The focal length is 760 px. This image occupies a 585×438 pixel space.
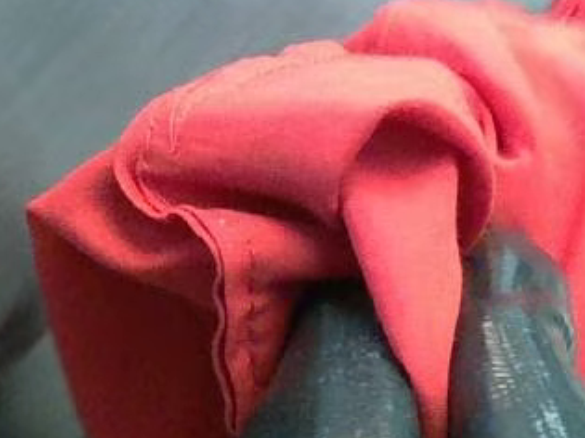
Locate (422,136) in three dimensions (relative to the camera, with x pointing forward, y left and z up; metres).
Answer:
(0.075, -0.013, 0.008)

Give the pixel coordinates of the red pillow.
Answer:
[493, 128]

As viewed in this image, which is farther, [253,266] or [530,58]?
[530,58]

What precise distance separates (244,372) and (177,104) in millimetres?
28

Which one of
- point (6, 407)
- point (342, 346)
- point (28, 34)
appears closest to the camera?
point (342, 346)

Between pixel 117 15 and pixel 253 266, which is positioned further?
pixel 117 15

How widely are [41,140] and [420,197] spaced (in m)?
0.177

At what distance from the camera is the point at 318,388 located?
0.199 ft

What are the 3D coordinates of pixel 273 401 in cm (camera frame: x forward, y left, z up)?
(6.3, 0.2, -1.5)

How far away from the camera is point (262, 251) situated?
72mm

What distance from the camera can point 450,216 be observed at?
2.87 inches

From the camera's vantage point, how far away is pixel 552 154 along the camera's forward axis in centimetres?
10.6

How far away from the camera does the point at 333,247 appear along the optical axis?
0.243 ft

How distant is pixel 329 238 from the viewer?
7.4 centimetres

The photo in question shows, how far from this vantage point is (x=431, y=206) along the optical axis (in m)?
0.072

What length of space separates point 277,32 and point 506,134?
231 mm

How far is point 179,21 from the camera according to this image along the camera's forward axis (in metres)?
0.291

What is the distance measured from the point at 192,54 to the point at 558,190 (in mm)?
202
